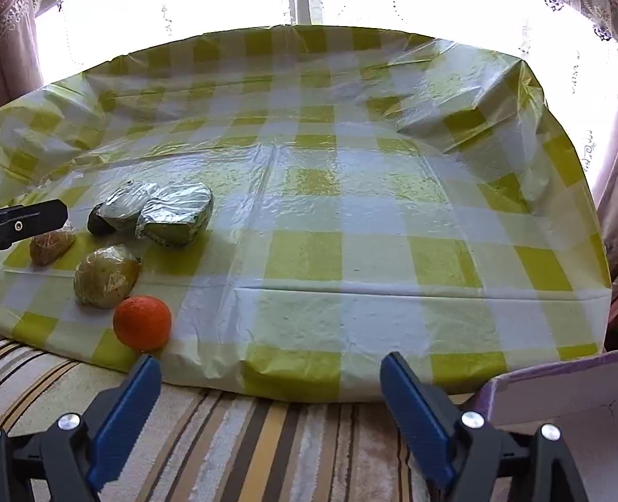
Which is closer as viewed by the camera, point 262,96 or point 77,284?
point 77,284

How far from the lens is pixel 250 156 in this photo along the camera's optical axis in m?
0.37

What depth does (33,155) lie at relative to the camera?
1.264 ft

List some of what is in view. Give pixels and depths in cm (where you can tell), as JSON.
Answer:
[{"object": "single orange", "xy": [143, 323], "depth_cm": 15.9}, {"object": "purple box", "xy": [574, 397]}]

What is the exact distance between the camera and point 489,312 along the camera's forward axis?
0.20m

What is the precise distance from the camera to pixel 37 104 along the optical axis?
382mm

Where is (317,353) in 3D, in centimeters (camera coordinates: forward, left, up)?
(17.6, -0.6, -6.0)

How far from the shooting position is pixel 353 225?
0.26 meters

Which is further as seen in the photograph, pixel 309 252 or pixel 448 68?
pixel 448 68

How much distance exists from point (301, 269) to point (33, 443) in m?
0.20

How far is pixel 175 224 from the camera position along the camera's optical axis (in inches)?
8.43

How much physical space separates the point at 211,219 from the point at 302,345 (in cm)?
15.4

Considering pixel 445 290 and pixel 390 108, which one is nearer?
pixel 445 290

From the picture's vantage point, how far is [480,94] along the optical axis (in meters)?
0.33

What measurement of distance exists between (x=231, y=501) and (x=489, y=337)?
0.18 metres

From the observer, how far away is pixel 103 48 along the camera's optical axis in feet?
1.70

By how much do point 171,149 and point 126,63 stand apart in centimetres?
36.8

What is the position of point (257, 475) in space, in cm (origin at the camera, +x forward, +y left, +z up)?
(11.8, 2.2, -10.8)
